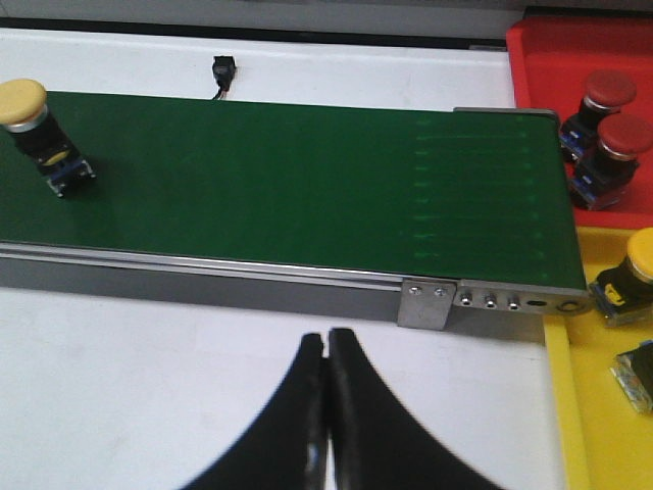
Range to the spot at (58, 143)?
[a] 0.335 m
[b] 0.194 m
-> a
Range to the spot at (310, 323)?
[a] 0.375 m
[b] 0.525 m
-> a
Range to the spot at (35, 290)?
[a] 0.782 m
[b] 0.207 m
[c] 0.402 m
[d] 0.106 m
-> c
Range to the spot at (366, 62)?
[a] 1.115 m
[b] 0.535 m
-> b
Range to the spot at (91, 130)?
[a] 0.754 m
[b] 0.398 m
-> b
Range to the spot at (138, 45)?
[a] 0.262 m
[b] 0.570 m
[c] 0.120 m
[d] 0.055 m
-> b
